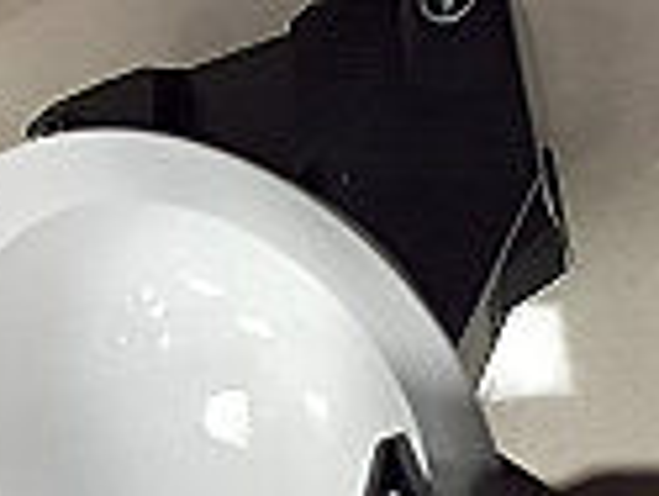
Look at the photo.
### I need the depth offset of the surface at (545, 350) relative to the white bowl seen at (155, 345), please. No need to be exact.
0.48 m

### At what distance from the camera does the surface at (413, 39) appear? No need to be exact.
0.39 m

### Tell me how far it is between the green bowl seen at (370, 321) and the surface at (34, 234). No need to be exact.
can't see any green bowl

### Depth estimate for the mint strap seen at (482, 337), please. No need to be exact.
can't see any mint strap

